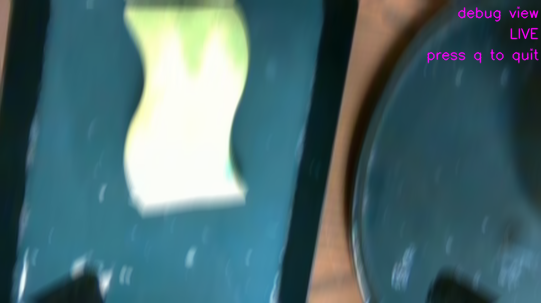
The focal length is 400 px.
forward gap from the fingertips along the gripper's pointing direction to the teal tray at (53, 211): 13.4 cm
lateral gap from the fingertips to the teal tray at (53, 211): Left: 13.1 cm
